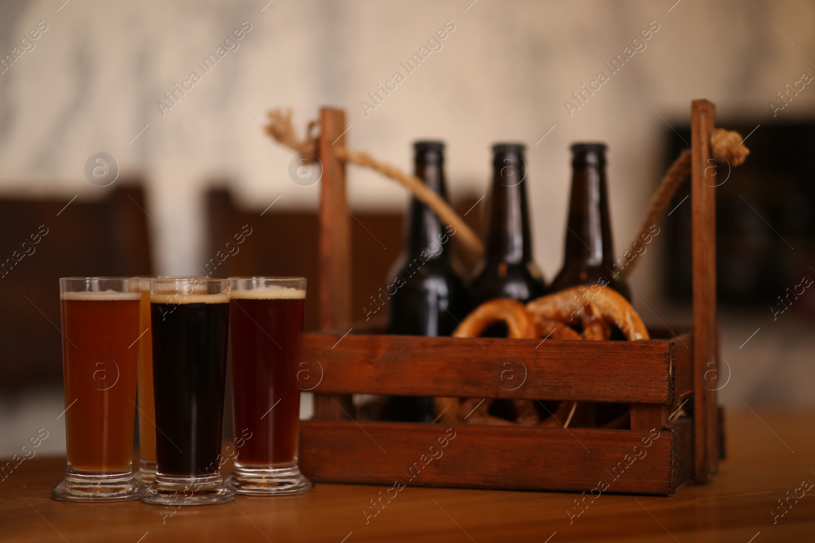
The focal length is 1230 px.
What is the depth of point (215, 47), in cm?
129.0
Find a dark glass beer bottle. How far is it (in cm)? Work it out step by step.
Location: (426, 276)
Edges: (415, 420), (433, 142)
Span in the image = sqrt((433 - 415)**2 + (420 - 142)**2) = 279 px
Actual span ~ 22.7 cm
Distance from the camera = focal length * actual span / span in the image = 1230 * 22.7 / 279 = 100.1 cm
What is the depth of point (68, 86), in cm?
121.7
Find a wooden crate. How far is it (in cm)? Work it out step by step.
Location: (532, 374)
Edges: (313, 374), (714, 390)
Span in the image = sqrt((714 - 313)**2 + (390 - 374)**2) = 401 px
Actual span ~ 28.2 cm
Distance from the camera = focal length * actual span / span in the image = 1230 * 28.2 / 401 = 86.5 cm
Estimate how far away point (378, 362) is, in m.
0.88
